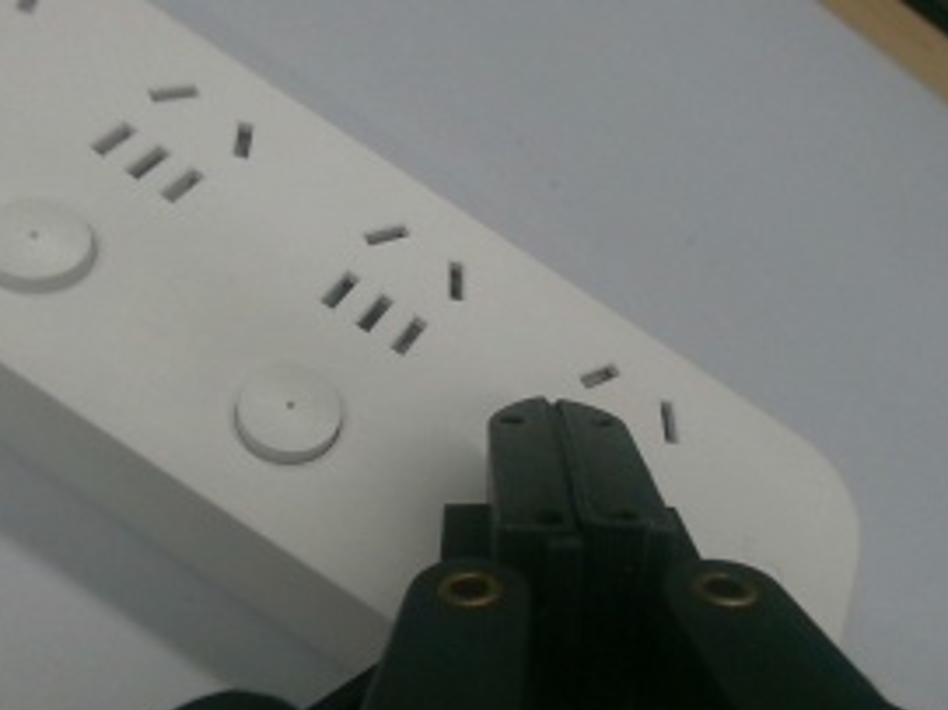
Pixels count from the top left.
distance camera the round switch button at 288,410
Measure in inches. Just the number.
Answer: 4.1
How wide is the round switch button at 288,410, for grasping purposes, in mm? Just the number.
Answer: 14
